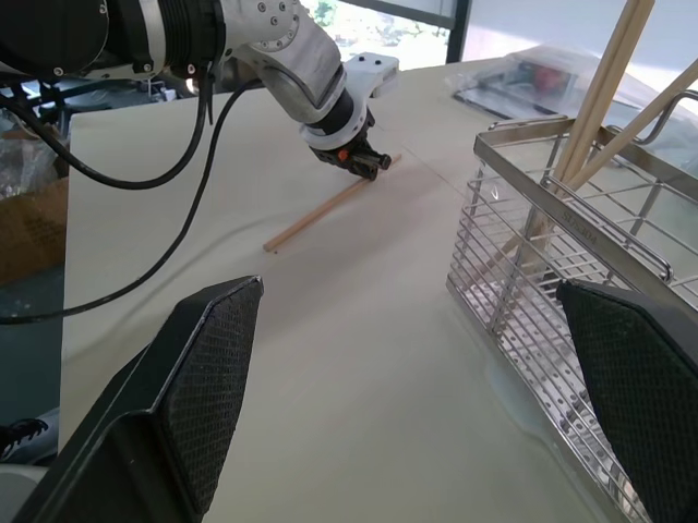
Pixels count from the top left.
Prompt: depth from camera for the surface at 364,219
Response: 43.5 cm.

Prompt: Depth reading at the surface at 460,344?
Response: 31.7 cm.

Prompt: How far are the surface at 485,366 and the surface at 320,317 from each other?
Response: 12.7 cm.

Prompt: Is the surface at 534,112 less than 40 cm away from where the picture was taken? True or false?
Response: False.

Prompt: What is the distance between the camera and the surface at 233,347?
Response: 8.3 cm.

Prompt: quick q: the surface at 485,366 under 67 cm from the cam? True or false?
Response: True.

Prompt: How much farther from the viewer is the surface at 530,70 than the surface at 320,317?
Response: 35.9 cm.

Prompt: Tell me how far it is between the surface at 530,70 and the surface at 460,344.
Response: 57.5 cm.

